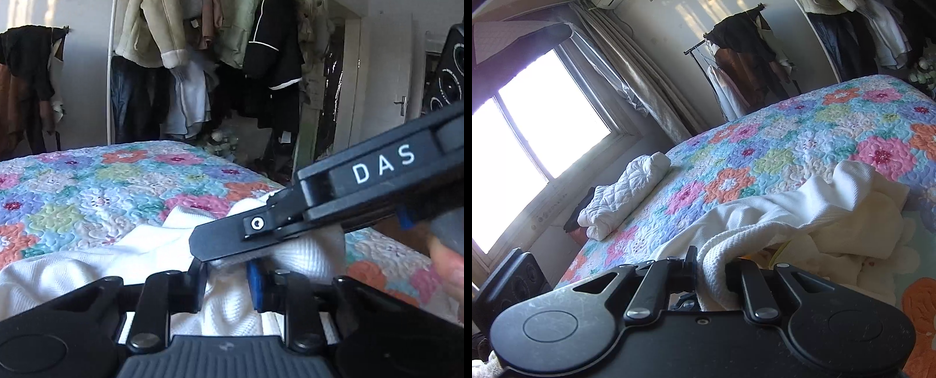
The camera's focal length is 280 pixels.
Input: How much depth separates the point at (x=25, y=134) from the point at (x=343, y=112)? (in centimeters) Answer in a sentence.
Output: My estimate is 206.4 cm.
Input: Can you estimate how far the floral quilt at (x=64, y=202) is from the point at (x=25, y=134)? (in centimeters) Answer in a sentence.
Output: I'd say 82.3 cm.
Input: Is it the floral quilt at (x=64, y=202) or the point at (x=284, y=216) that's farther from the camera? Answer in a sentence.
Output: That's the floral quilt at (x=64, y=202).
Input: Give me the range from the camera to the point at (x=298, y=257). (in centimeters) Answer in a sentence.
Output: It's roughly 12.6 cm from the lens.
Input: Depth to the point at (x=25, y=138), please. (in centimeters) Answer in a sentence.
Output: It's about 103.7 cm away.
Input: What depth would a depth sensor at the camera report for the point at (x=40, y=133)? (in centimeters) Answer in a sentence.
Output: The point at (x=40, y=133) sits about 105.8 cm away.
